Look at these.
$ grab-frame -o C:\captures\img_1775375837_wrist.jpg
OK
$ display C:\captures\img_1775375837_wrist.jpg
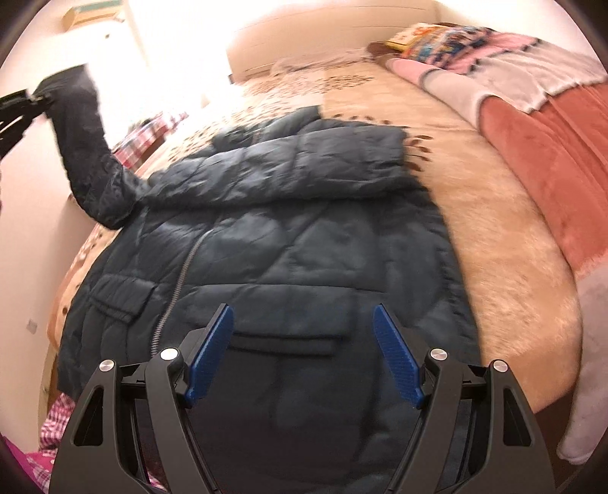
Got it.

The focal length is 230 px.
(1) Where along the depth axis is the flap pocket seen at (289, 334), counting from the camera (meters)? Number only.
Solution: 0.156
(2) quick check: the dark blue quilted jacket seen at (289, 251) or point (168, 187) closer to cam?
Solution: dark blue quilted jacket seen at (289, 251)
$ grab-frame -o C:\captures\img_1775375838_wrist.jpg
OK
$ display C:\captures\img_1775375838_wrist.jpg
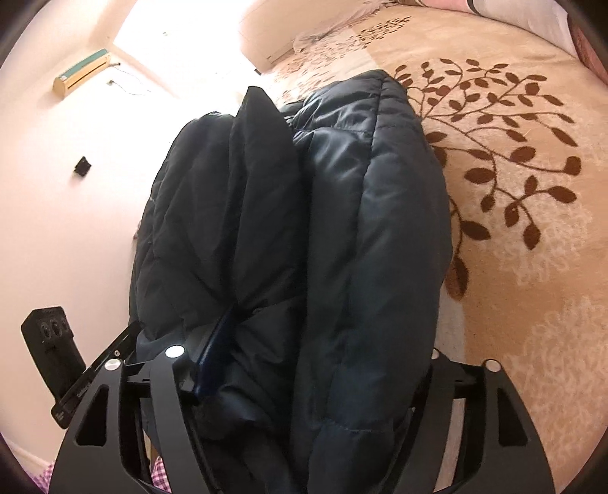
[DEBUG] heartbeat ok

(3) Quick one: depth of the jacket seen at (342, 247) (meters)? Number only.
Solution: 0.079
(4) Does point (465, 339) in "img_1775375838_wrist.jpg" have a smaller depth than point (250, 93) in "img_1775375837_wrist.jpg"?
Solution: yes
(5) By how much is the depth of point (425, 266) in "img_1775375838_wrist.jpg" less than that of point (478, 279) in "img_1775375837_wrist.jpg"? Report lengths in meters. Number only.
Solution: 0.102
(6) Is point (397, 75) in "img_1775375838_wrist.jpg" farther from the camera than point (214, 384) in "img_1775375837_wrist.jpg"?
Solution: yes
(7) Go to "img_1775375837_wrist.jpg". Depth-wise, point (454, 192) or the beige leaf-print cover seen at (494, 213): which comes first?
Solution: beige leaf-print cover seen at (494, 213)
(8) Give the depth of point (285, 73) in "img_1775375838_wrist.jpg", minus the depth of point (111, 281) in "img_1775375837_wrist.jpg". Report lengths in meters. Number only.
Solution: 0.581
